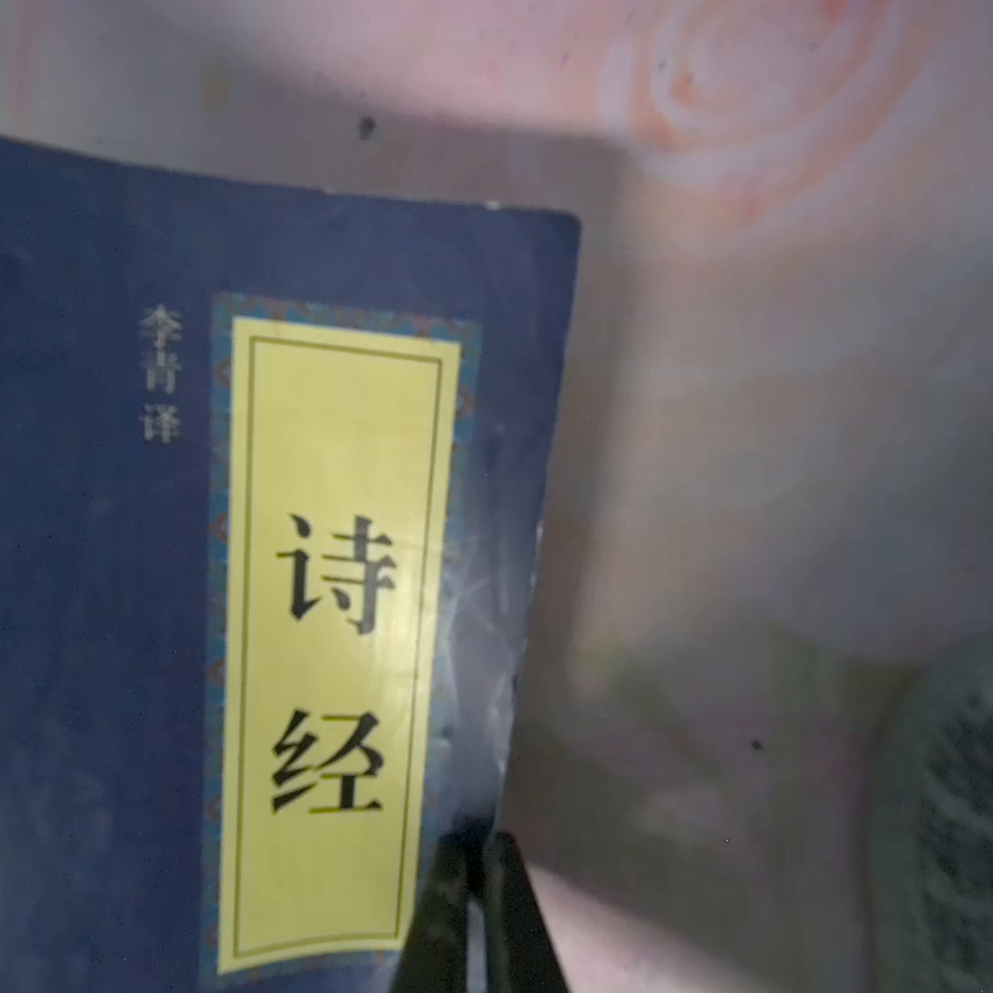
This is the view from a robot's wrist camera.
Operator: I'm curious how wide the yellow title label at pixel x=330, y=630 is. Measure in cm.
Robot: 2.7 cm
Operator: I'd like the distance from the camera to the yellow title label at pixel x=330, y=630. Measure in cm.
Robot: 7.8 cm
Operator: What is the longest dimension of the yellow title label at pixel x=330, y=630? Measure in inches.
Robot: 3.2 in
